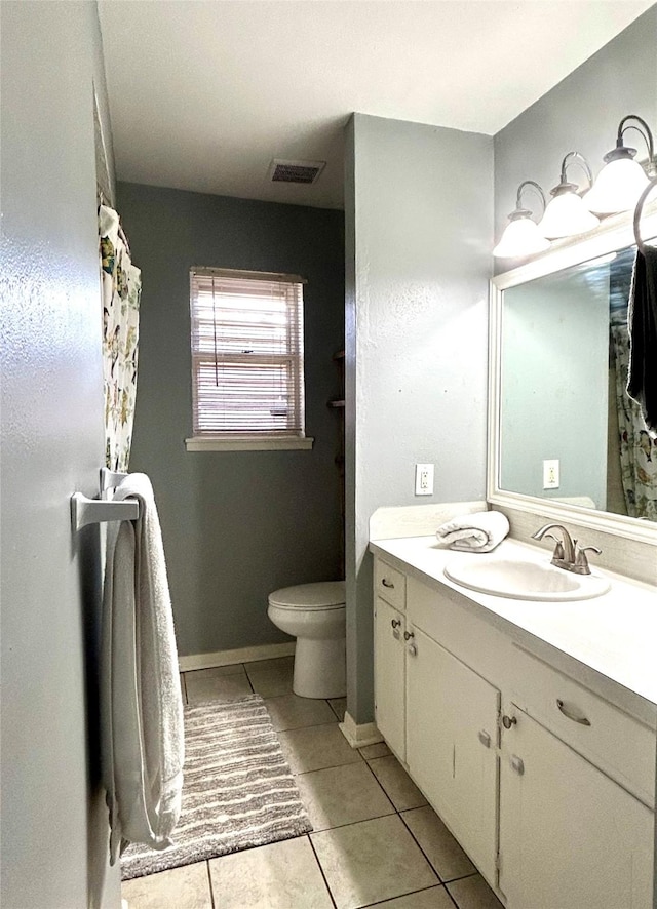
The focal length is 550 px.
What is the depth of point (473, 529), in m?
2.014
